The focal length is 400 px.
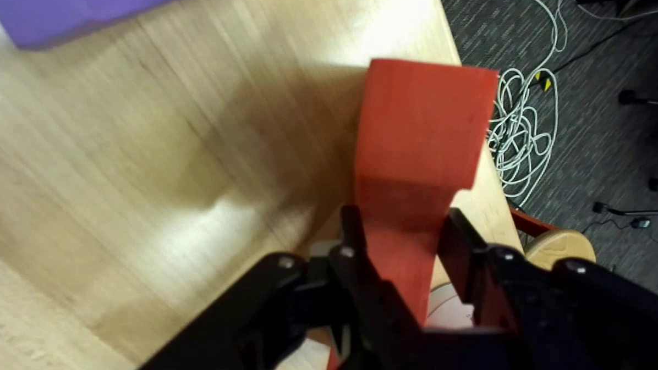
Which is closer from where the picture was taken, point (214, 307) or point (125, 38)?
point (214, 307)

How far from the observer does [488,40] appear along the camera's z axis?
1.547 meters

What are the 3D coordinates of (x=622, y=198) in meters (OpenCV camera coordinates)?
(1.687, 0.076, 2.312)

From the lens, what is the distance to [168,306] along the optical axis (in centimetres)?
16.9

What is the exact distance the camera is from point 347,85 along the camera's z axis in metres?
0.179

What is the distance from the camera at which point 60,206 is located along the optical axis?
141mm

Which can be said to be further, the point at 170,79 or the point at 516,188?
the point at 516,188

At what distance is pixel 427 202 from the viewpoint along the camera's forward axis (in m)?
0.146

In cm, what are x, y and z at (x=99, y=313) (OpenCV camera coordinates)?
(-8.9, 5.0, 15.7)

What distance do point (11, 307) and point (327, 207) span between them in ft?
0.412

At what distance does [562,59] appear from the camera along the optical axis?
176.3 cm

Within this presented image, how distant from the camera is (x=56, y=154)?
0.137m

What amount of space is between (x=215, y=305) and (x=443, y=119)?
88mm

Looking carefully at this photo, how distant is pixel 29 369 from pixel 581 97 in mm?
2224

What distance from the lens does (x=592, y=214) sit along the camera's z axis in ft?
7.264

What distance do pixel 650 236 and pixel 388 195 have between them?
323.6 centimetres

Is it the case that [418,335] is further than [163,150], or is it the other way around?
[163,150]
